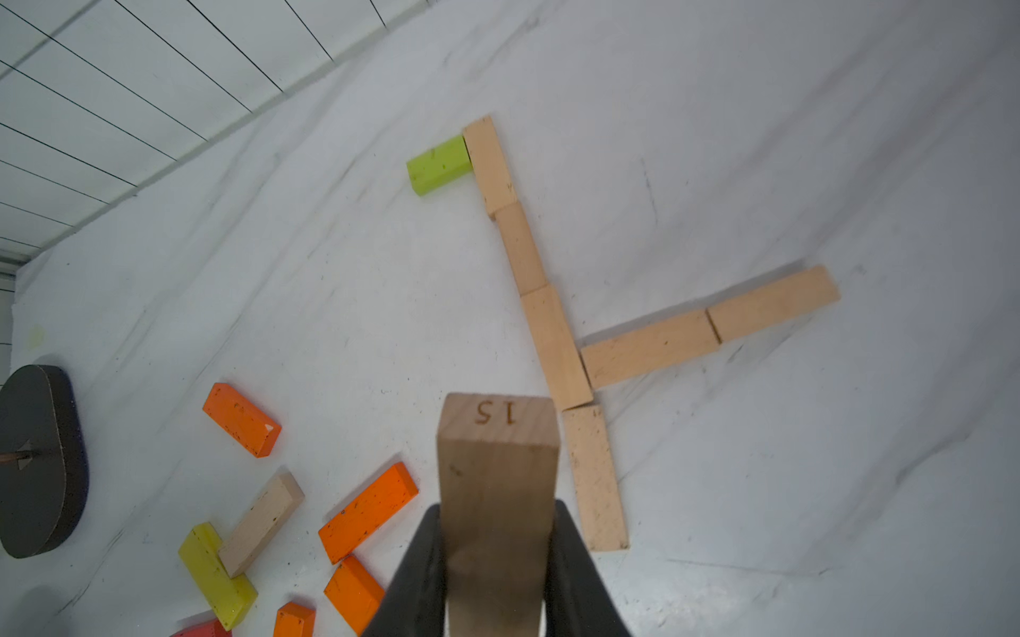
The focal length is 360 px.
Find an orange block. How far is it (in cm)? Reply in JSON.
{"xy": [391, 492], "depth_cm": 28.9}
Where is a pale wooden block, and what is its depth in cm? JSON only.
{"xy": [791, 297], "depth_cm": 23.6}
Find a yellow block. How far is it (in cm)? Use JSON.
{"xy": [228, 593], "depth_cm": 31.4}
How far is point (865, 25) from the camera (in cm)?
26.6
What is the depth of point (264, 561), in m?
0.325
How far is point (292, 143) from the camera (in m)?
0.411
